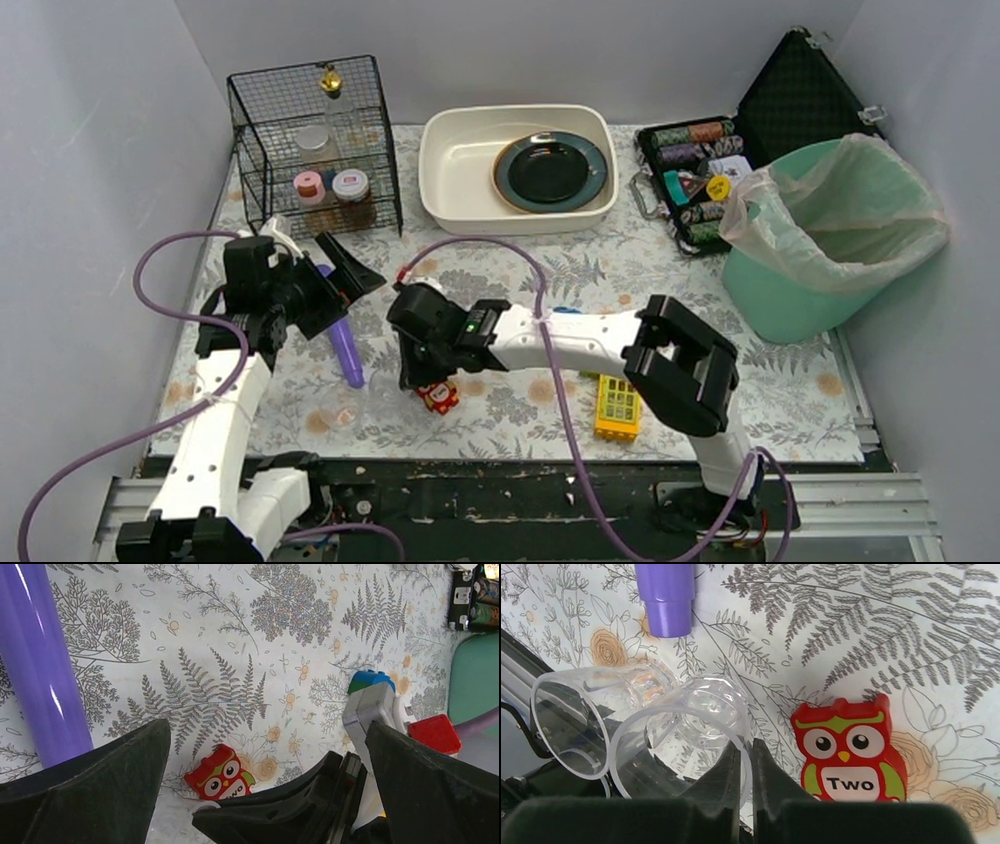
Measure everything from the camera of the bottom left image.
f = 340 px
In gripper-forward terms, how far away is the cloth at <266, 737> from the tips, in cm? 11.1 centimetres
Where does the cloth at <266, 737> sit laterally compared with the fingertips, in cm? left: 0.6 centimetres
